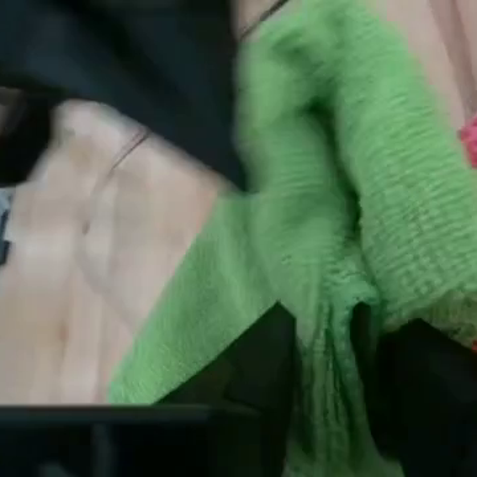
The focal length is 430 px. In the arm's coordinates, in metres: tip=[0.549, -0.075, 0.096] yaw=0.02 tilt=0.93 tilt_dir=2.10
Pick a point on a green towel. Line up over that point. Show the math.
Green towel: at (388, 229)
Where the gripper would land: (343, 313)
Gap right in the picture ≈ 0.021 m
Gap up in the picture ≈ 0.012 m
Picture right, in the arm's axes = (cos(yaw), sin(yaw)) = (cos(0.02), sin(0.02)) = (1.000, 0.020)
Picture up, in the arm's axes = (-sin(yaw), cos(yaw)) = (-0.020, 1.000)
Move = gap right × picture right + gap up × picture up = 0.021 × (1.000, 0.020) + 0.012 × (-0.020, 1.000) = (0.021, 0.012) m
Target = tip + move = (0.549, -0.075) + (0.021, 0.012) = (0.570, -0.063) m
Distance to move = √(0.021² + 0.012²) = 0.024 m
Lined up to begin with (within 0.02 m)? 0.024 ≥ 0.02, so no
